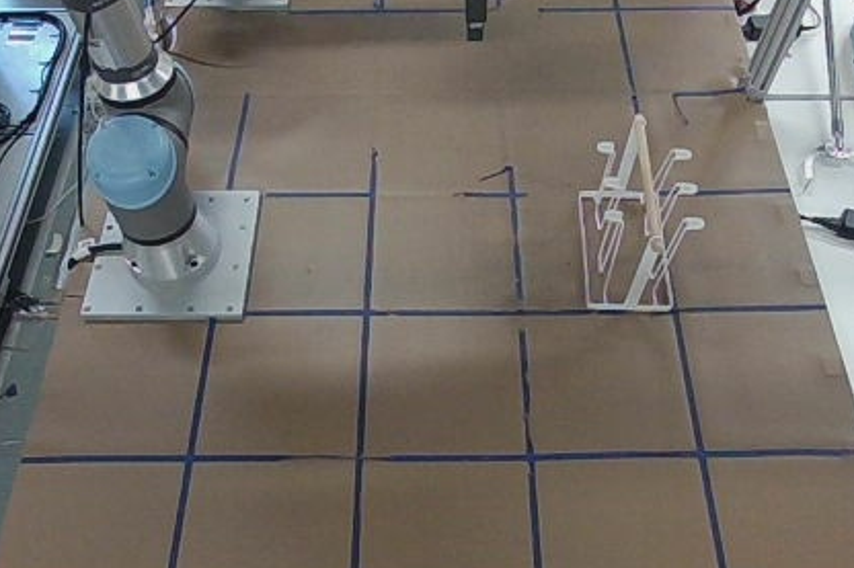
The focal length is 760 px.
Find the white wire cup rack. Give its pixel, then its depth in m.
(633, 232), 1.234 m
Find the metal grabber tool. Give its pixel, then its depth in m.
(838, 148), 1.433 m
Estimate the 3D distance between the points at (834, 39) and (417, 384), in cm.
115.6
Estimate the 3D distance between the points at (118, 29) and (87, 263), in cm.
39.4
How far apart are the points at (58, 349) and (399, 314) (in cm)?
52.1
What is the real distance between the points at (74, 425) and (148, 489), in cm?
15.4
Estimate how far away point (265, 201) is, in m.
1.290
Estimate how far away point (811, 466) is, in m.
1.048
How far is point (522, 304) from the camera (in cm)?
118.9
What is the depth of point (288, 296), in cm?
119.9
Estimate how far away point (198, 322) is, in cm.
117.8
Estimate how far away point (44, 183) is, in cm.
226.5
